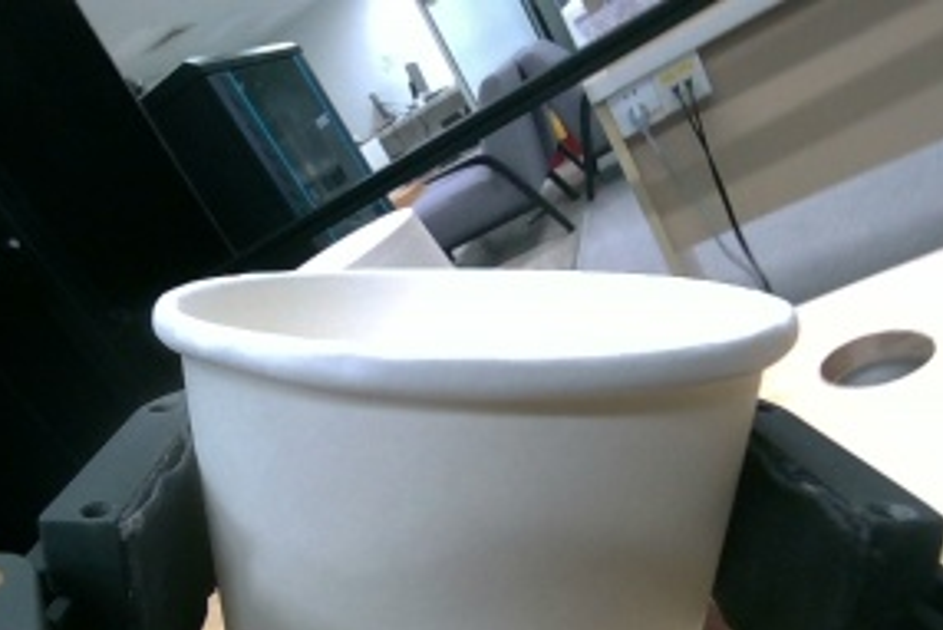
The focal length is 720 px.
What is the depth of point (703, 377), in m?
0.06
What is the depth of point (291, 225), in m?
1.27
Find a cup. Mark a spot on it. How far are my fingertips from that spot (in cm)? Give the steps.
Where the fingertips would meet: pixel (450, 450), depth: about 11.2 cm
Cup: pixel (469, 430), depth: about 5.7 cm
Forward = object depth - fingertip depth = 5.7 - 11.2 = -5.5 cm
Right of the fingertips: about -0.3 cm
Down from the fingertips: about -0.6 cm
Distance = sqrt(forward^2 + right^2 + down^2) = sqrt((-5.5)^2 + (-0.3)^2 + (-0.6)^2) = 5.5 cm
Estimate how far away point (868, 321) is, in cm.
38.2
